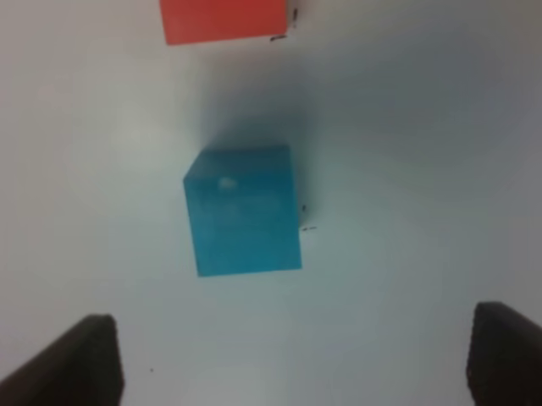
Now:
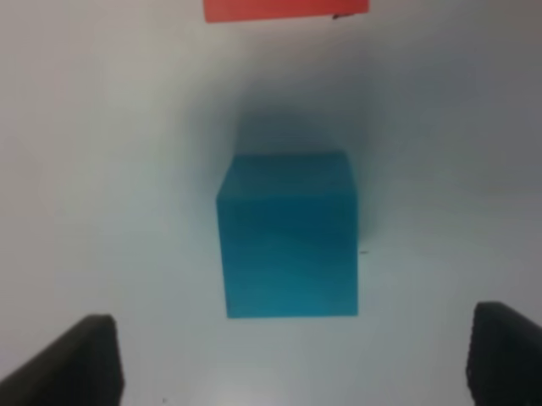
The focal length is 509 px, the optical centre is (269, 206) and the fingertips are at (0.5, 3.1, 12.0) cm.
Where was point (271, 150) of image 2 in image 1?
[230, 145]
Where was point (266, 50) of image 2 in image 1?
[220, 67]
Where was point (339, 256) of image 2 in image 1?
[282, 221]
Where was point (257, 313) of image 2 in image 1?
[221, 272]
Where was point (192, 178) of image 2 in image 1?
[166, 171]
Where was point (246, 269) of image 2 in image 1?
[210, 235]
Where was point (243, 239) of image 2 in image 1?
[206, 211]
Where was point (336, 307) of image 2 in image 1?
[283, 262]
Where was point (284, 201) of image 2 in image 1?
[237, 179]
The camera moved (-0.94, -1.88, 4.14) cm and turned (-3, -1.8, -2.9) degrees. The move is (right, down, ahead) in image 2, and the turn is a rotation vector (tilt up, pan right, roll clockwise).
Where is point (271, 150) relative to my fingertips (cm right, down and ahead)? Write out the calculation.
Same point in image 1: (230, 145)
Lens distortion: small
With the camera's turn undone = (230, 145) rotated by (3, 1.8, 2.9) degrees = (250, 116)
Disparity in y = 116 − 150 = -34 px
Pixels from centre = 116 − 206 = -90 px
Depth = (focal length × move down − pixels from centre × move ahead) ÷ disparity = (509 × (-1.88) − (-90) × 4.14) ÷ (-34) = (-956.92 − (-372.6)) ÷ (-34) = -584.32 ÷ (-34) = 17.2 cm
Right of the camera = (x − centre x) × depth ÷ focal length = (271 − 269) × 17.2 ÷ 509 = 0.1 cm
Down from the camera = (y − centre y) × depth ÷ focal length = (150 − 206) × 17.2 ÷ 509 = -1.9 cm
From the fingertips = (right, down, depth) − fingertips = (0.1, -1.9, 17.2) − (0.5, 3.1, 12.0) = (-0.4, -5.0, 5.2) cm
Between the fingers? no
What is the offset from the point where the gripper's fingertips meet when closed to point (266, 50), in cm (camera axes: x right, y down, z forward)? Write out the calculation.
Same point in image 1: (220, 67)
Lens distortion: small
With the camera's turn undone = (220, 67) rotated by (3, 1.8, 2.9) degrees = (243, 36)
Disparity in x = 243 − 266 = -23 px
Pixels from centre = 243 − 269 = -26 px
Depth = (focal length × move right − pixels from centre × move ahead) ÷ disparity = (509 × (-0.94) − (-26) × 4.14) ÷ (-23) = (-478.46 − (-107.64)) ÷ (-23) = -370.82 ÷ (-23) = 16.1 cm
Right of the camera = (x − centre x) × depth ÷ focal length = (266 − 269) × 16.1 ÷ 509 = -0.1 cm
Down from the camera = (y − centre y) × depth ÷ focal length = (50 − 206) × 16.1 ÷ 509 = -4.9 cm
From the fingertips = (right, down, depth) − fingertips = (-0.1, -4.9, 16.1) − (0.5, 3.1, 12.0) = (-0.6, -8.0, 4.1) cm
Between the fingers? no
